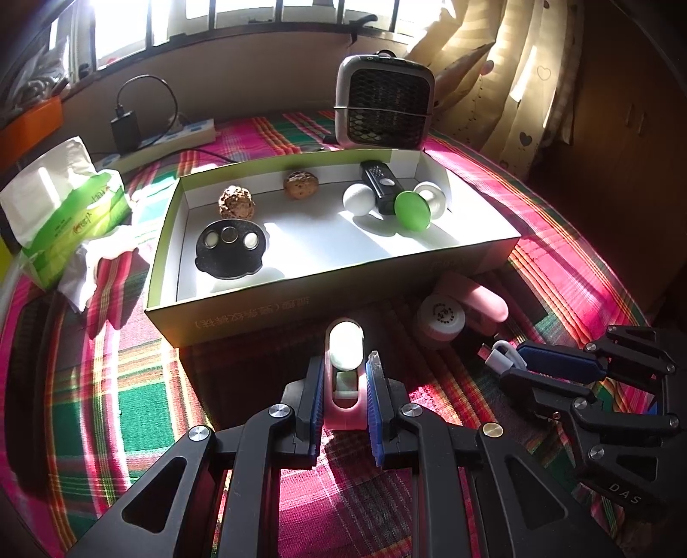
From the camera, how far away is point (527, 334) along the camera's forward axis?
0.151 m

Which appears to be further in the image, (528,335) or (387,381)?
(528,335)

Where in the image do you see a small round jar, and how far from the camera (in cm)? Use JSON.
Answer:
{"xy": [441, 320], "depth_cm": 13.2}

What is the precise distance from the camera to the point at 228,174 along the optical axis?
195mm

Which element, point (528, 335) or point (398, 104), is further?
point (398, 104)

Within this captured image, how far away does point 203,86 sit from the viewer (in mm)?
357

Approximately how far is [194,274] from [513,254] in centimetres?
26.0

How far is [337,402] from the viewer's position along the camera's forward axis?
3.95 inches

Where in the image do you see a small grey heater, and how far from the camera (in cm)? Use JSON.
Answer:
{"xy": [384, 101], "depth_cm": 24.3}

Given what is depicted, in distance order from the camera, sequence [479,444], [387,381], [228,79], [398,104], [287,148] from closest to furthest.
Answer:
[479,444] → [387,381] → [398,104] → [287,148] → [228,79]

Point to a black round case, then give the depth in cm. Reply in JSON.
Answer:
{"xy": [231, 249], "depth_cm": 15.1}

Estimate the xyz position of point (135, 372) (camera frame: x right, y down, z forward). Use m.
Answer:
(-0.119, 0.046, 0.112)

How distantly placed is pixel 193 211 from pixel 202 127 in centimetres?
23.3

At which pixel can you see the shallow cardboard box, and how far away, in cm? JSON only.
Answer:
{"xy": [330, 292], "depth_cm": 12.9}

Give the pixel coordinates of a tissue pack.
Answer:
(65, 206)

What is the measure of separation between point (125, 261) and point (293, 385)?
18.4cm

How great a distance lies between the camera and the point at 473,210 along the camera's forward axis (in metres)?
0.200

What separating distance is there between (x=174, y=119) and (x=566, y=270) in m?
0.551

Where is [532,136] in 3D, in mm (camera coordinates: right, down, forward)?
(617, -508, 585)

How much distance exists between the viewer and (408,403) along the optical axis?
0.084 metres

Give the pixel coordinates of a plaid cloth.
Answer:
(580,275)

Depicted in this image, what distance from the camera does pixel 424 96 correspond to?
0.771 ft

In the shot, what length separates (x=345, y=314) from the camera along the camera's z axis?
15.0 centimetres
